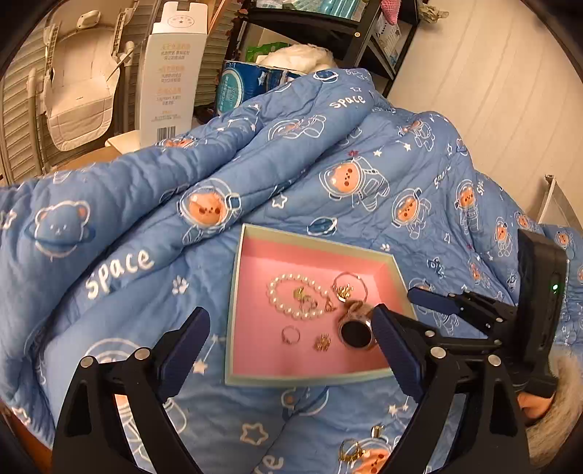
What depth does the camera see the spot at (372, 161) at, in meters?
0.31 meters

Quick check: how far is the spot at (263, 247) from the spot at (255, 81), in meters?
0.36 meters

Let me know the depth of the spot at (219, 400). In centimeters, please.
14 centimeters

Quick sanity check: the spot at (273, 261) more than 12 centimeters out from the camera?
Yes

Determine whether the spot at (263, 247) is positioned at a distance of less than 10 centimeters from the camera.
No

